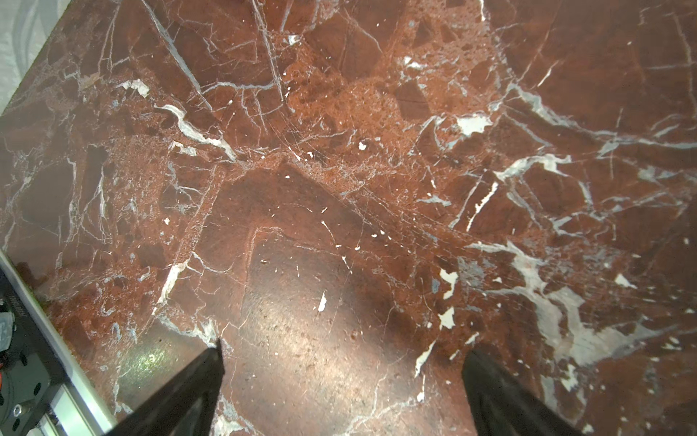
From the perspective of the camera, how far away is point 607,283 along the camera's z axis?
137 millimetres

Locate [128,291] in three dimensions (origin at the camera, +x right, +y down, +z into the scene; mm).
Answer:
(-195, 62, 226)

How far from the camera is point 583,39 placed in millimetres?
162

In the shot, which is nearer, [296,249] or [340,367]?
[340,367]

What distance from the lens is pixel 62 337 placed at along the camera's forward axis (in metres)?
0.238

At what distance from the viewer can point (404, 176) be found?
177 millimetres

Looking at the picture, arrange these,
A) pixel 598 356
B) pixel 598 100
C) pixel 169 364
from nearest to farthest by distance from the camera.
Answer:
pixel 598 356
pixel 598 100
pixel 169 364

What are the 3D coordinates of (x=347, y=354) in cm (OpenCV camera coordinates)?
(0.6, 8.6, 16.7)

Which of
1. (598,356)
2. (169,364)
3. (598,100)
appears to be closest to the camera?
(598,356)

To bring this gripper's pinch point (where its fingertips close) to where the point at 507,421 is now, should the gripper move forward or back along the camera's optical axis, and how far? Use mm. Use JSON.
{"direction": "back", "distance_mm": 25}

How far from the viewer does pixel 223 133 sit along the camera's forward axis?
0.750ft

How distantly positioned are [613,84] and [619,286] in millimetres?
115

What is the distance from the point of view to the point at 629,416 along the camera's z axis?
0.413 feet

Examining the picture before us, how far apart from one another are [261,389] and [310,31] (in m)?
0.280

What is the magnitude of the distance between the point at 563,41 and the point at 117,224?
0.399 m

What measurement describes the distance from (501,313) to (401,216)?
0.268 ft

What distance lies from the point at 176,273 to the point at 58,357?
149 mm

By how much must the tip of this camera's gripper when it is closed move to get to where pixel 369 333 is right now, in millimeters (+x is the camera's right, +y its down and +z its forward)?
(21, 22, 71)

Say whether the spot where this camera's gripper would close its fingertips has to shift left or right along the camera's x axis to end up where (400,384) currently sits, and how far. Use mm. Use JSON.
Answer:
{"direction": "right", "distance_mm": 40}

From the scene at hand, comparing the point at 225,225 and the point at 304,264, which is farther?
the point at 225,225

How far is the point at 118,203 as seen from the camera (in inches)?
9.80

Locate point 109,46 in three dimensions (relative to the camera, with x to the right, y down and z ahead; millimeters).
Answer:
(-282, -198, 300)

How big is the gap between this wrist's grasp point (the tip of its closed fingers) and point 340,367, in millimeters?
84

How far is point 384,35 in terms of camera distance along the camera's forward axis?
201mm

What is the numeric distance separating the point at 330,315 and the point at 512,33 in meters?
0.227

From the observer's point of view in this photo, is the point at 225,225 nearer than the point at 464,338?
No

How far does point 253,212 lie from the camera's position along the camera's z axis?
0.675ft
